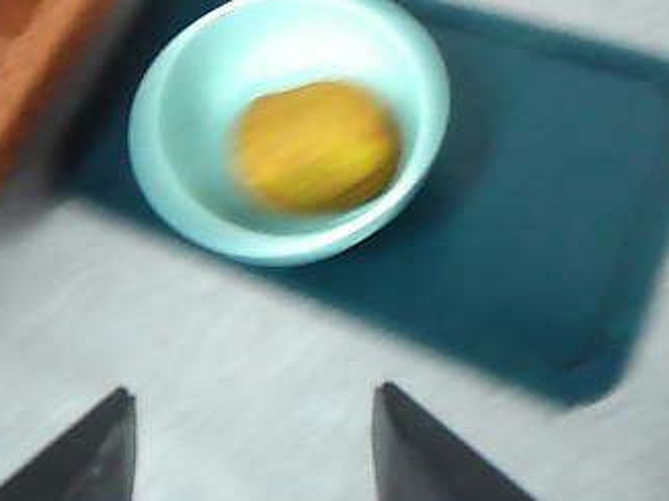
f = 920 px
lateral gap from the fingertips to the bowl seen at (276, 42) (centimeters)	right by 1.1
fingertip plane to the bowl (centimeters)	30.1
